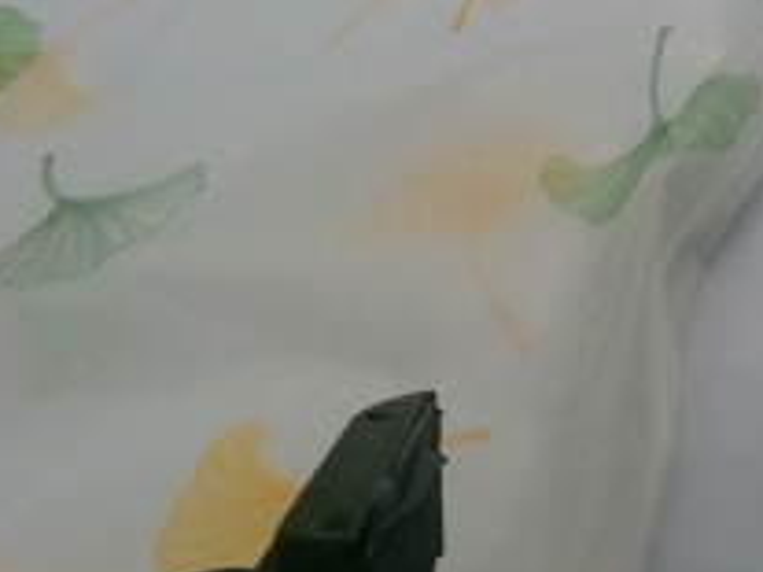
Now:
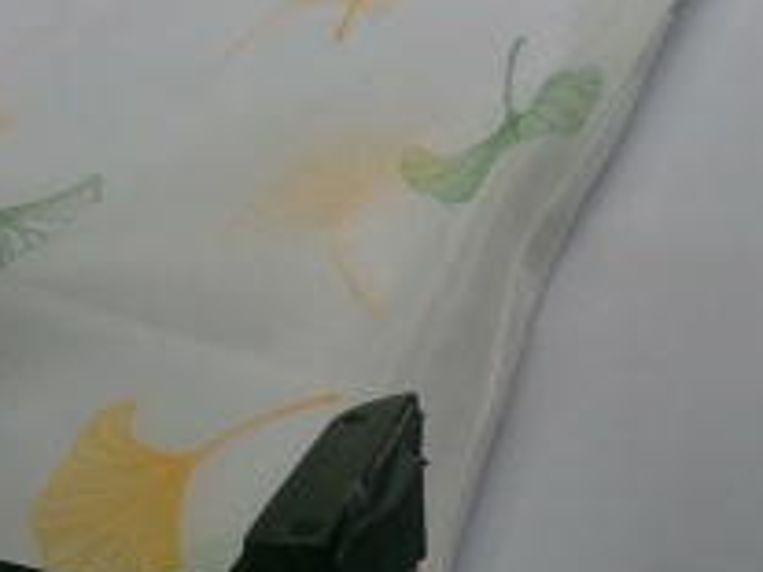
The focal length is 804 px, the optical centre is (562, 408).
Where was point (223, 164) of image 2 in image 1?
[339, 160]
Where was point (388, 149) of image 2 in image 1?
[523, 154]
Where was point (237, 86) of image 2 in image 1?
[348, 73]
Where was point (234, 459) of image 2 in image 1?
hidden
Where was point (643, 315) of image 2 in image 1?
out of view
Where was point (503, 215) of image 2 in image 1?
[655, 237]
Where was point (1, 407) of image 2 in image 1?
[111, 423]
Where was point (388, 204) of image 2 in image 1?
[528, 217]
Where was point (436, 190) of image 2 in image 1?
[580, 204]
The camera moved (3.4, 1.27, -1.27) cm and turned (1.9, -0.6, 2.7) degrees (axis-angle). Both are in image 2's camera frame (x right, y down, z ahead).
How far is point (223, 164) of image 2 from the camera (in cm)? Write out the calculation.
In image 1: (339, 160)
Lens distortion: small
Without the rotation = (339, 160) rotated by (-1.9, 0.6, -2.7) degrees = (339, 200)
Disparity in x = 339 - 223 = 116 px
Pixels from centre = 339 - 562 = -223 px
Depth = (focal length * move right - pixels from centre * move ahead) / disparity = (804 * 3.4 - (-223) * (-1.27)) / 116 = (2733.6 - 283.21) / 116 = 2450.39 / 116 = 21.1 cm
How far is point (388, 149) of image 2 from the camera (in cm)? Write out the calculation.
In image 1: (523, 154)
Lens distortion: small
Without the rotation = (523, 154) rotated by (-1.9, 0.6, -2.7) degrees = (521, 185)
Disparity in x = 521 - 388 = 133 px
Pixels from centre = 521 - 562 = -41 px
Depth = (focal length * move right - pixels from centre * move ahead) / disparity = (804 * 3.4 - (-41) * (-1.27)) / 133 = (2733.6 - 52.07) / 133 = 2681.53 / 133 = 20.2 cm
